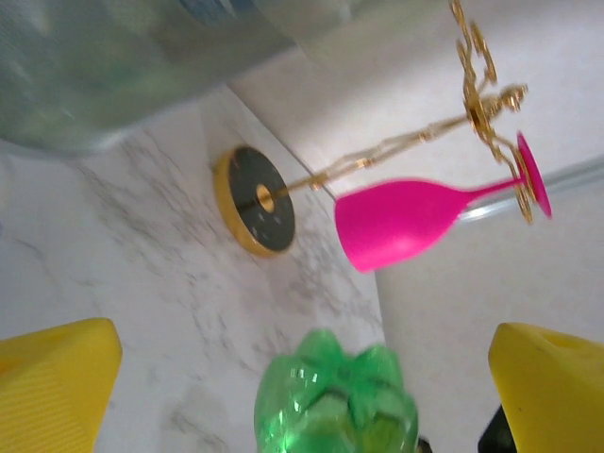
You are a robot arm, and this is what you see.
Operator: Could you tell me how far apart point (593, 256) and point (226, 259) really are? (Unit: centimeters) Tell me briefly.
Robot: About 71.2 cm apart.
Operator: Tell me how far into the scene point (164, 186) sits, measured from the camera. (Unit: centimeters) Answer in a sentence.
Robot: The camera is 36.7 cm from point (164, 186).
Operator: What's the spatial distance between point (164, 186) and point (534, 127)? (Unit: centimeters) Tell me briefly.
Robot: roughly 63.8 cm
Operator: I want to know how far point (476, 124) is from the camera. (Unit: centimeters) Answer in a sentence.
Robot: I'd estimate 36.9 cm.
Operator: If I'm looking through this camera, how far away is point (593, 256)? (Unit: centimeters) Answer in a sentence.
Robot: It's roughly 70.7 cm from the lens.
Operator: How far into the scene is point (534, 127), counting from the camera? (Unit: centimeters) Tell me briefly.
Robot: Roughly 65.4 cm.
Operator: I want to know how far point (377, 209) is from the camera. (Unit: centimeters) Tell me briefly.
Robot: Around 32.9 cm.
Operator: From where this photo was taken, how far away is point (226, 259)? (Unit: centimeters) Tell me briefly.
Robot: Around 41.4 cm.
